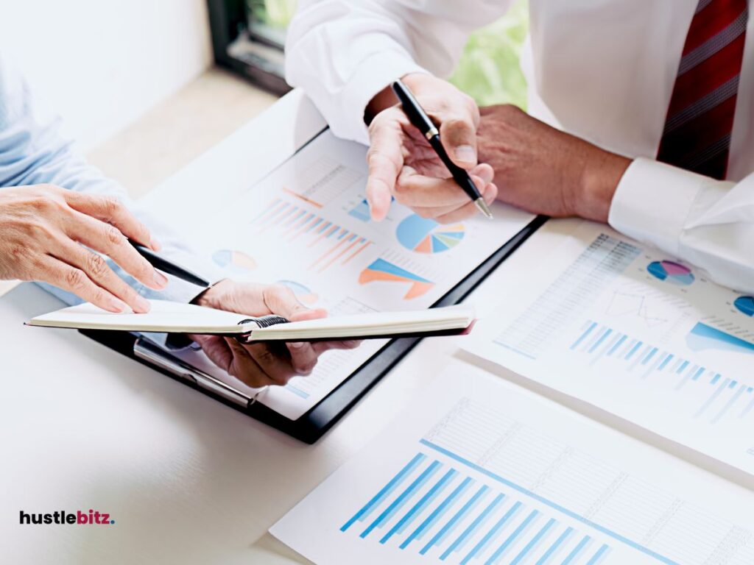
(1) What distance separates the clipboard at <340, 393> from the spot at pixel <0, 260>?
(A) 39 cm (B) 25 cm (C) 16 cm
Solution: B
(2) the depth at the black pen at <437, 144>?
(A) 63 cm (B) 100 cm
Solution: B
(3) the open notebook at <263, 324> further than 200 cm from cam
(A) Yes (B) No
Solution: B
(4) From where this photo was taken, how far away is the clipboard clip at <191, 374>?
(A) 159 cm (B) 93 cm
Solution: B
